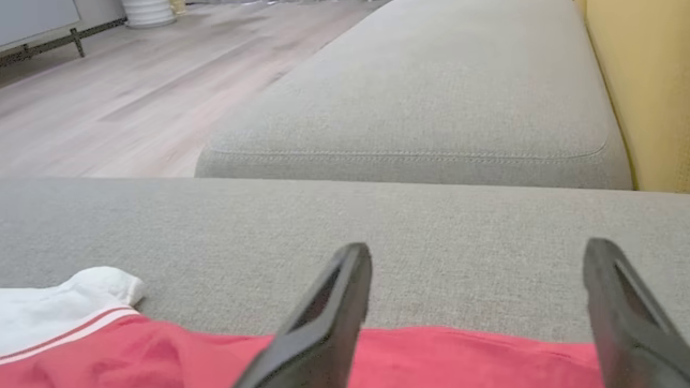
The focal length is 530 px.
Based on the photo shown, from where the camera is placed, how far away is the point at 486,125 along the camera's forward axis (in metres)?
0.626

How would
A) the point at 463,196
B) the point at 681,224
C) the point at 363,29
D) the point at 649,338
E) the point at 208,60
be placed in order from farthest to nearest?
the point at 208,60
the point at 363,29
the point at 463,196
the point at 681,224
the point at 649,338

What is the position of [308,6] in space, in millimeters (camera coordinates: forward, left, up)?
(3778, 234, 1270)

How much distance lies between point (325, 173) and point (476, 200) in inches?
10.55

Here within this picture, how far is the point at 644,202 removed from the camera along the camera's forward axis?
0.392m

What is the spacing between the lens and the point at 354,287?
9.8 cm

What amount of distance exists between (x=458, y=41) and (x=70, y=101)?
1819mm

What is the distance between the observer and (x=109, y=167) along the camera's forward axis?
5.306ft

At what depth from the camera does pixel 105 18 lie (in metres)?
3.541

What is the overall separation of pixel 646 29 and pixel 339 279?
0.655m

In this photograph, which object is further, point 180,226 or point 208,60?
point 208,60

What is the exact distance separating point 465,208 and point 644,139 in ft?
1.018

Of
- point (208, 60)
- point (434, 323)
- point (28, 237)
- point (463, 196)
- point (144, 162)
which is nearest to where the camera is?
point (434, 323)

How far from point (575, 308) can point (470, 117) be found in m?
0.399

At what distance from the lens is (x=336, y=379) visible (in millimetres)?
87

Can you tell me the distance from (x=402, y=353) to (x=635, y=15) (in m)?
0.652

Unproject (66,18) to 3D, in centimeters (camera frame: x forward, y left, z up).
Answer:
(285.2, 128.7, 82.7)

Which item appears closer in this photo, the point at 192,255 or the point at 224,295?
the point at 224,295

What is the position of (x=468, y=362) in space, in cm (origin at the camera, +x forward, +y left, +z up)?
(22.0, -5.3, -7.3)

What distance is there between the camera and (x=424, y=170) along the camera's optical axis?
0.619m

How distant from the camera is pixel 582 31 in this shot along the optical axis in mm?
1057

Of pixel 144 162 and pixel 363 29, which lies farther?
pixel 144 162

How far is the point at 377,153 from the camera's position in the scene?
641 millimetres
